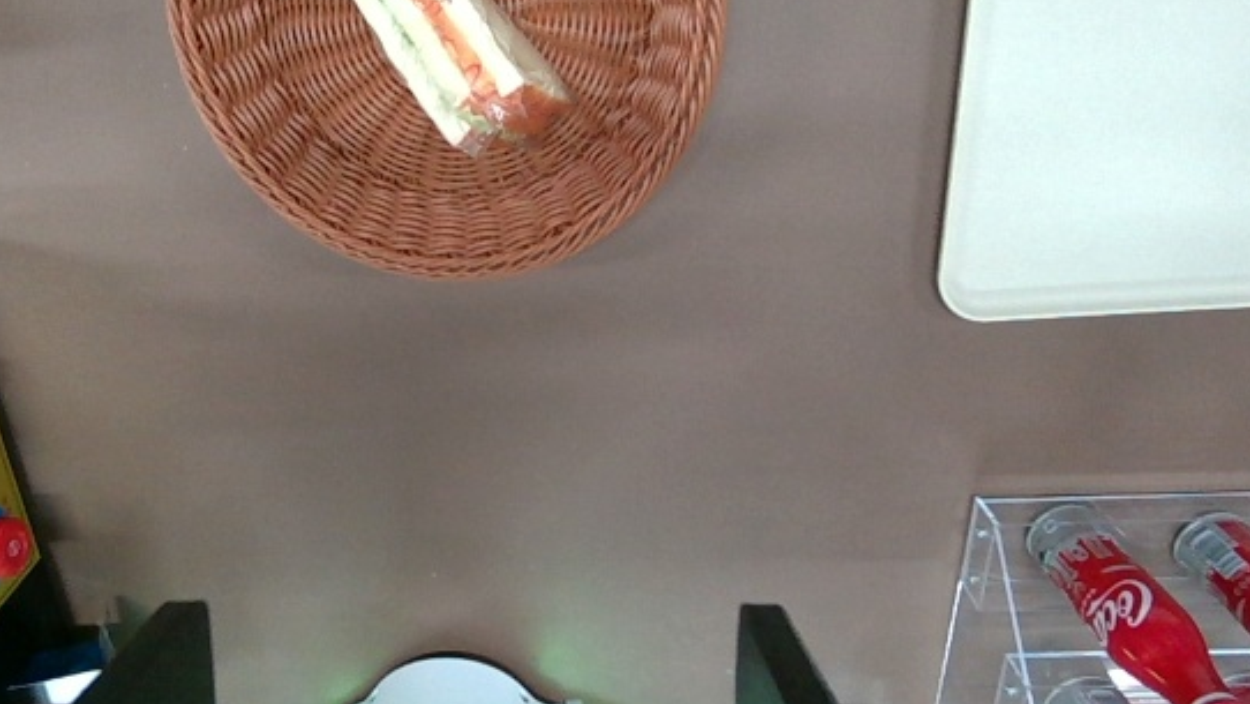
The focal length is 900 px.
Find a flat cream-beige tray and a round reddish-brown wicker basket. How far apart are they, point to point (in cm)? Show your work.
Flat cream-beige tray: pixel (1142, 88), depth ≈ 52.0 cm
Round reddish-brown wicker basket: pixel (280, 171), depth ≈ 51.4 cm
Difference in the image plane ≈ 50.5 cm
Depth difference = 52.0 - 51.4 = 0.6 cm
Distance = √(difference in the image plane² + depth difference²) = √(50.5² + 0.6²) = 50.5 cm
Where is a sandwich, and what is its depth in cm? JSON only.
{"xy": [453, 26], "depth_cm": 42.4}
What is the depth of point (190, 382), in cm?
62.5
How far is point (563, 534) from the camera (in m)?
0.670
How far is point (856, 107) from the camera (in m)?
0.531
